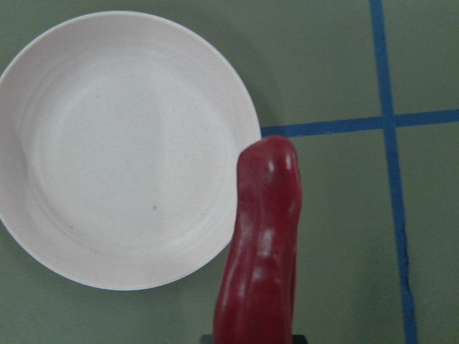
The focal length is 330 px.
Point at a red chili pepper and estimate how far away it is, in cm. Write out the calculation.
Position in the image: (254, 309)
Edges: (232, 239), (296, 243)
Span in the image = sqrt((296 - 232)^2 + (243 - 239)^2) = 64 px
Physical span: about 2.5 cm
Distance = focal length * physical span / span in the image = 330 * 2.5 / 64 = 12.9 cm
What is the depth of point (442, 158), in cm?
26.6
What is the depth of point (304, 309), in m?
0.268
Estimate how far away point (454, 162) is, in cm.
26.6
